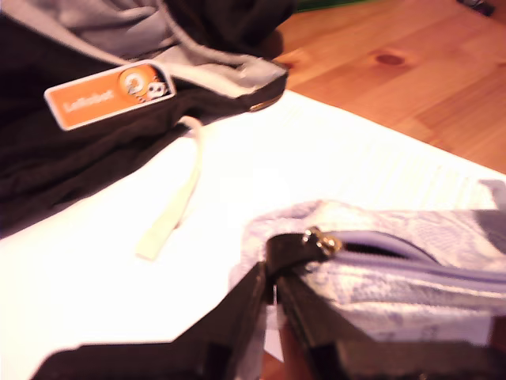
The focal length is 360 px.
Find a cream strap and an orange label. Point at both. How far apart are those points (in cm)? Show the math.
Cream strap: at (148, 248), depth ~ 24.0 cm
Orange label: at (81, 102), depth ~ 30.3 cm
Gap across the image ~ 13.6 cm
Depth gap = 30.3 - 24.0 = 6.3 cm
Distance = sqrt(gap across the image**2 + depth gap**2) = sqrt(13.6**2 + 6.3**2) = 15.0 cm
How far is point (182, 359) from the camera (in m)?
0.055
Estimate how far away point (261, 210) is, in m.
0.260
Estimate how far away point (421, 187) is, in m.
0.272
